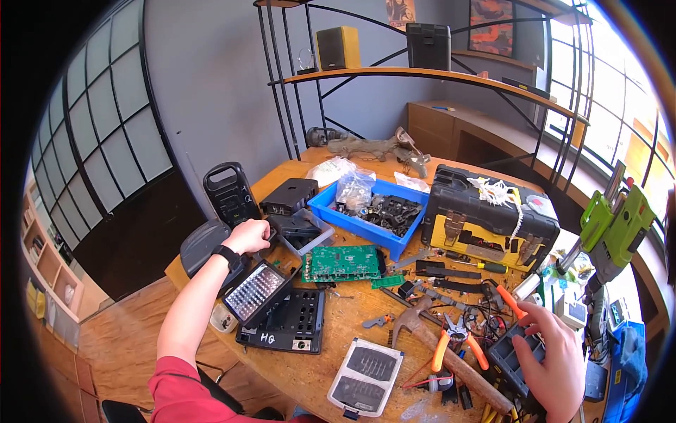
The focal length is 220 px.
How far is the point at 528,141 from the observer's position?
0.963m

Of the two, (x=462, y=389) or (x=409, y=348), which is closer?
(x=462, y=389)

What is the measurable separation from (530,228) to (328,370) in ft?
1.755

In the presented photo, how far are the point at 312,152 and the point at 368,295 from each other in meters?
1.098

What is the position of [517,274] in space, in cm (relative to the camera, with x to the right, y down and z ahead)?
(45.4, 10.8, 46.0)

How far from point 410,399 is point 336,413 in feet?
0.464

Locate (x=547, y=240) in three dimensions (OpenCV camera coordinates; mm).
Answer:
(461, 11, 357)

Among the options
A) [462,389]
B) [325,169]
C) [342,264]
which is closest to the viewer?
[462,389]

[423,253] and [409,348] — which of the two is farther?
[423,253]

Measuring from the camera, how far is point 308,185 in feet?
2.393

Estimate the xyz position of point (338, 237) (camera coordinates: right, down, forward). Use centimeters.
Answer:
(-3.8, 0.8, 61.3)

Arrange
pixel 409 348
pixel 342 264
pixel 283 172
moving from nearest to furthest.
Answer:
pixel 409 348
pixel 342 264
pixel 283 172

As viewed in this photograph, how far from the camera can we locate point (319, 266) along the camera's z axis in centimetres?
47.6

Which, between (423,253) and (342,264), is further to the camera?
(423,253)

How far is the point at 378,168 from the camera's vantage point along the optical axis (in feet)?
3.509

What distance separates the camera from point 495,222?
0.409 m

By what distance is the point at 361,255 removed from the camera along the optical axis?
1.630 feet

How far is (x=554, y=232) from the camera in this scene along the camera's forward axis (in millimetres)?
339

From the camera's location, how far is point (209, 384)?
54.8 centimetres

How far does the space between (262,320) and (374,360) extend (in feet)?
0.802

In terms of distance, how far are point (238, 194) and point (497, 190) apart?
2.361 feet

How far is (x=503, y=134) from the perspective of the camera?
1.023m

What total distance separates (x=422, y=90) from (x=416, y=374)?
2.325 metres
